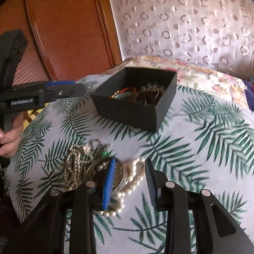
Quick one: depth of the cloth seen at <219, 137> in mm? 159 mm
Need depth of point <105, 42> from the camera. Measure in mm. 1033 mm
Estimate how far from the lens point <110, 124> is. Measure in mm. 226 mm
What is the range offset of point <136, 66> behind point <213, 82> in mm? 325 mm
Estimate depth: point <131, 99>. Measure in mm. 258 mm
Measure the cloth seen at <219, 137> to point <51, 107>, straight line. Measure in mm. 444 mm
Could you tell me how far apart point <213, 82> and point <131, 99> really are in mm? 921 mm
